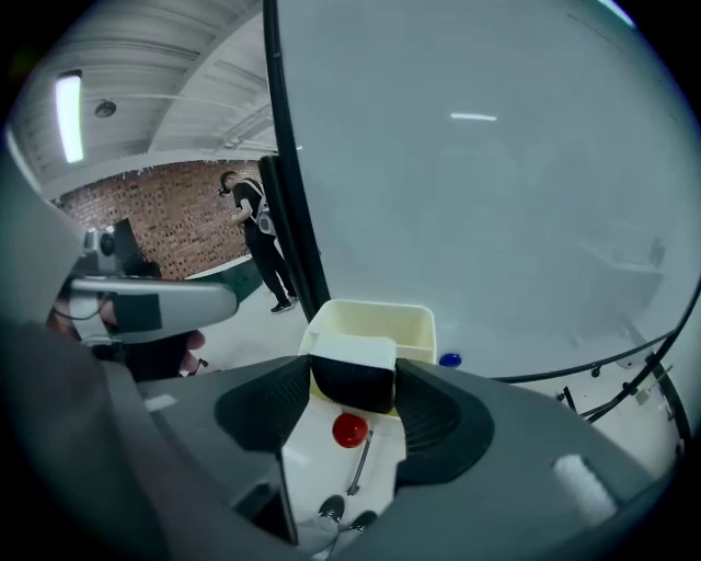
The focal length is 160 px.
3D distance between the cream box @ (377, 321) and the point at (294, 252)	11.8 centimeters.
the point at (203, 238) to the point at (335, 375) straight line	296.7 centimeters.
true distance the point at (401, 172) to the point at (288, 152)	10.2 centimeters.
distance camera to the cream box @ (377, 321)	18.2 centimeters.
